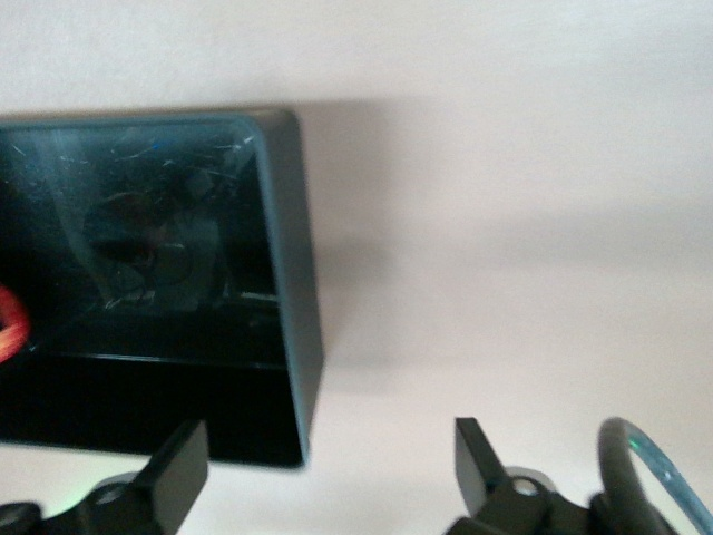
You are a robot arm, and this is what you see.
> Is the spot at (x=558, y=30) farther from the camera than the spot at (x=574, y=292)? Write 1 for yes and 0 for no.
0
> I want to know how far the spot at (x=113, y=320) is from the camera. [cm] Round it. Leave out the unit.
38
> Need depth of the spot at (x=603, y=142) from the camera. [cm] Round it. Leave out the unit.
27
> Is the spot at (x=350, y=113) less than 58 centimeters from the camera? Write 1 for yes and 0 for no.
1
> distance camera the spot at (x=549, y=447)
[cm] Round it. Leave out the unit.
40
> Estimate how far the spot at (x=350, y=113) lies from the spot at (x=558, y=30) in the physical scene. [cm] Round it. Leave out the unit.
13
